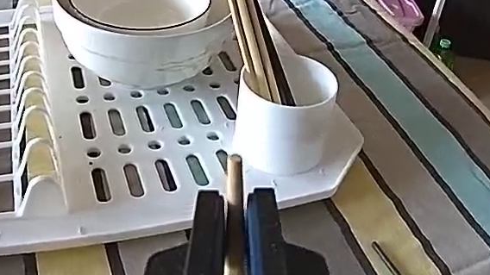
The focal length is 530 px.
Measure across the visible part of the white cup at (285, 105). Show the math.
Real span: about 8.8 cm
Endpoints: (277, 175), (292, 56)
Apparent span = sqrt((292 - 277)^2 + (175 - 56)^2) = 120 px
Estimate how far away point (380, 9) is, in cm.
64.2
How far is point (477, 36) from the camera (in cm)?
196.6
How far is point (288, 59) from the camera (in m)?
0.390
